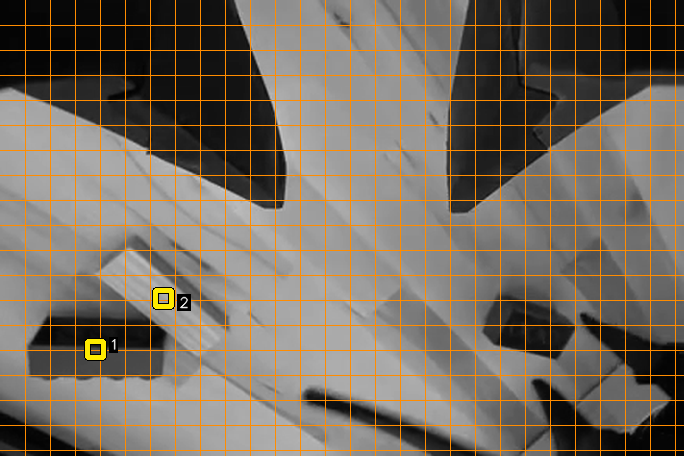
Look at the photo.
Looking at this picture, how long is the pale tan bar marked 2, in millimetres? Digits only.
75
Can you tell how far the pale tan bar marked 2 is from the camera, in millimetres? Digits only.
284
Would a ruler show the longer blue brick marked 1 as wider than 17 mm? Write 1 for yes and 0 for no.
1
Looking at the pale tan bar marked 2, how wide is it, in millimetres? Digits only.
28
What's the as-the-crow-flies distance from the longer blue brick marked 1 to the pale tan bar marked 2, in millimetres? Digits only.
43
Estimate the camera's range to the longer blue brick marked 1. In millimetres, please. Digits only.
266
